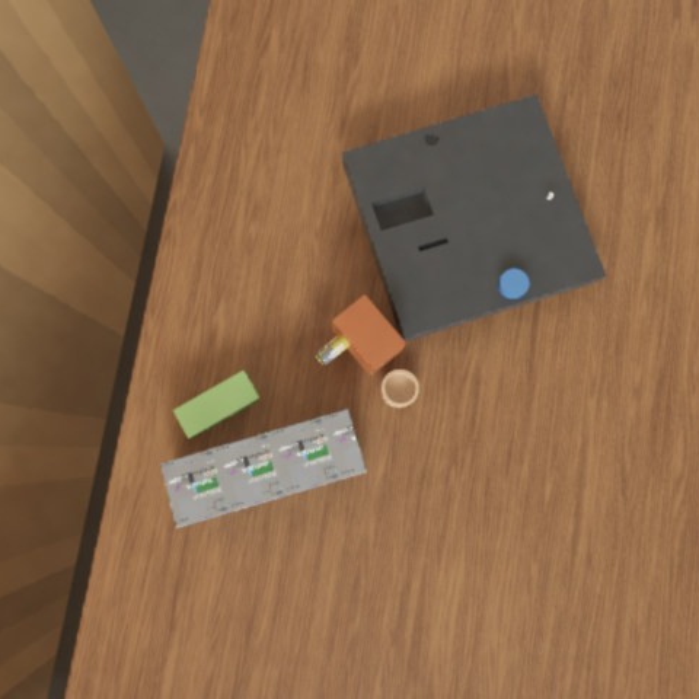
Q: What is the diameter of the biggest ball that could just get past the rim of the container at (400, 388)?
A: 3.1 cm
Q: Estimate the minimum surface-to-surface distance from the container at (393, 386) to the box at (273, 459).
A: 4.0 cm
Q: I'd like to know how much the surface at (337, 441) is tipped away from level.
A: 0°
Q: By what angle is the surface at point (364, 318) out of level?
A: 0°
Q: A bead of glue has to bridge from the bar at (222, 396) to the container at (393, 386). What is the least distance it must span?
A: 12.2 cm
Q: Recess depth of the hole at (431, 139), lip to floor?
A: 0.5 cm
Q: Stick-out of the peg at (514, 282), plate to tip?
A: 0.8 cm
